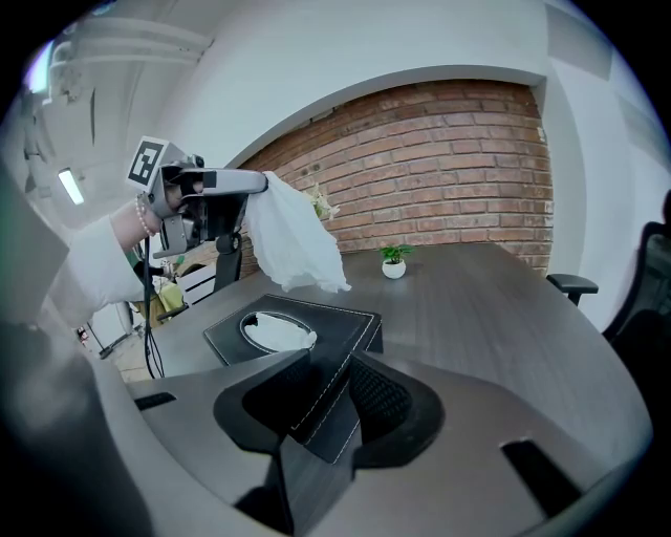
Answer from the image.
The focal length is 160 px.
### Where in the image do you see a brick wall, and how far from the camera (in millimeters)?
(450,169), 469 millimeters

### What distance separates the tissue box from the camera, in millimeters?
It's roughly 139 millimeters from the lens.

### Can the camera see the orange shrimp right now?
No.

